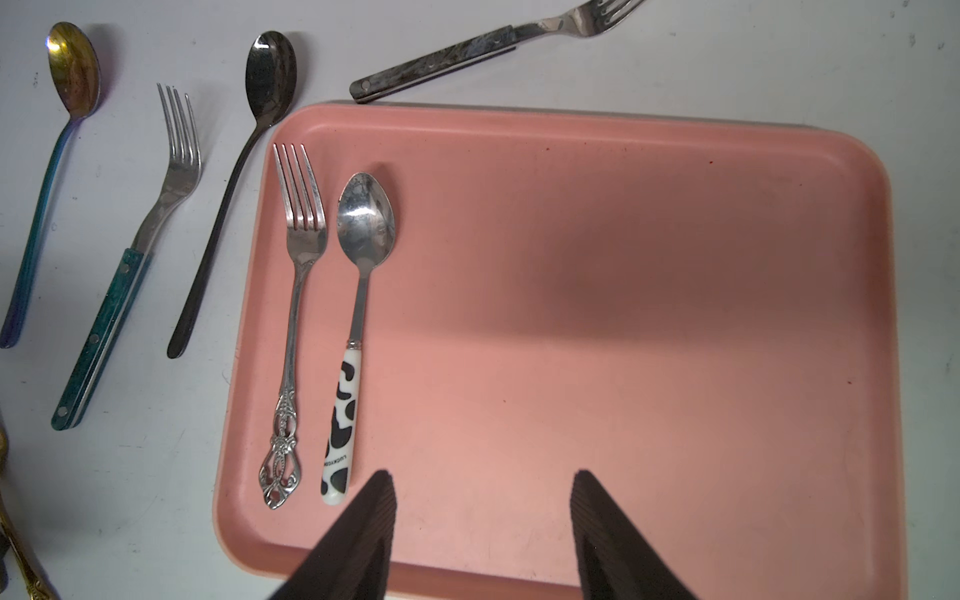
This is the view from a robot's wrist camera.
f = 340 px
On which side, left or right, of the fingers is the silver fork near [298, 271]?
left

In the end effector's frame, what displacement reaches the cow-patterned spoon near [363, 223] (m)? Count right and down and forward as positive.
(-0.073, -0.033, 0.141)

what's the forward distance to the pink tray near [623, 311] from the fingertips along the gripper's axis
Answer in m.
0.120

The silver fork near [298, 271]: still ahead of the fingertips after they advance 0.06 meters in the direction they face? Answer yes or no.
Yes.

aligned with the pink tray near [623, 311] within 0.04 meters? Answer yes or no.
No.

